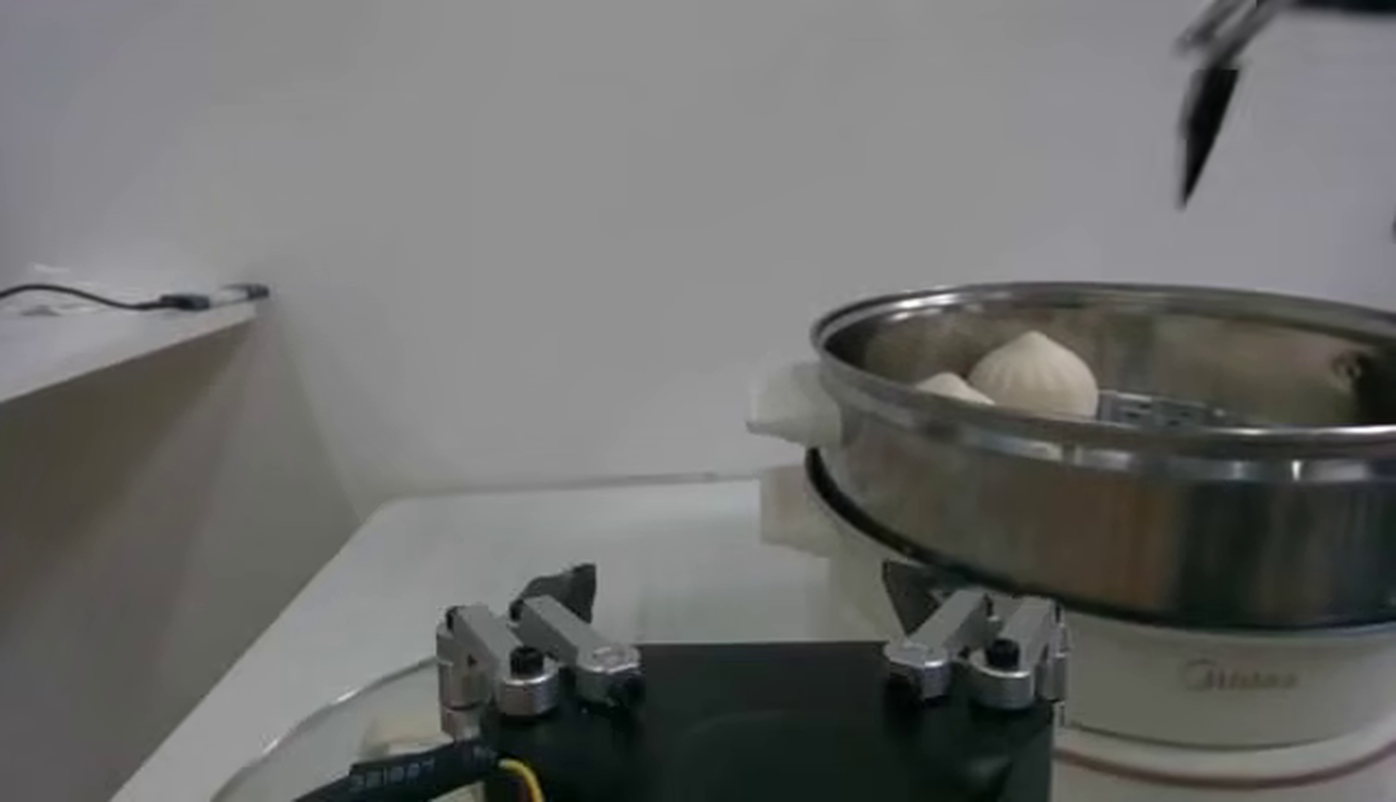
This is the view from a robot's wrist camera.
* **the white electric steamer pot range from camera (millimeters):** 237
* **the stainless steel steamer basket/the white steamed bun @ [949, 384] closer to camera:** stainless steel steamer basket
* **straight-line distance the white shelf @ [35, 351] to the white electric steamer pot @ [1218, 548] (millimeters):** 702
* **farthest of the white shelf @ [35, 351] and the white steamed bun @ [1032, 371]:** white shelf
